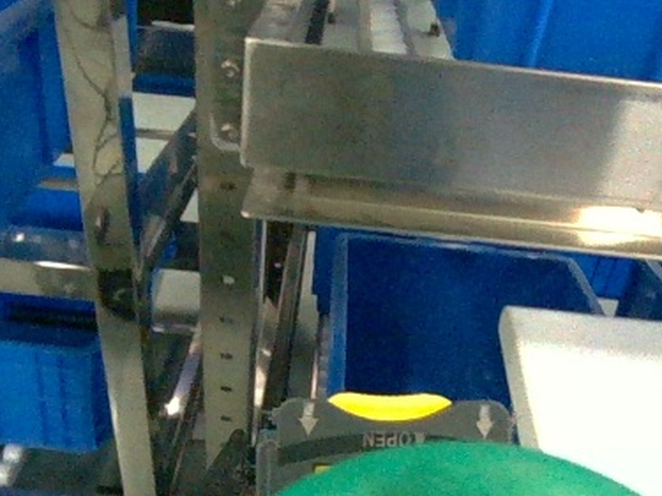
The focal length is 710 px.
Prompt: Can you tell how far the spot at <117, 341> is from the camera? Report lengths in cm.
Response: Roughly 62.6 cm from the viewpoint.

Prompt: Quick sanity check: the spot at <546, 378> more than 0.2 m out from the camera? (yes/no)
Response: Yes

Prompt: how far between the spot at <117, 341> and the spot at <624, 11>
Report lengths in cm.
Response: Around 46.9 cm.

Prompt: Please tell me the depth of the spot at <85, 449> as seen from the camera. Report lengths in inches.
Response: Estimated at 34.2 in.

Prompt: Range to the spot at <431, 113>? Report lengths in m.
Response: Its depth is about 0.367 m.

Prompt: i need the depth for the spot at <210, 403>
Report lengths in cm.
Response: I'd estimate 72.6 cm.

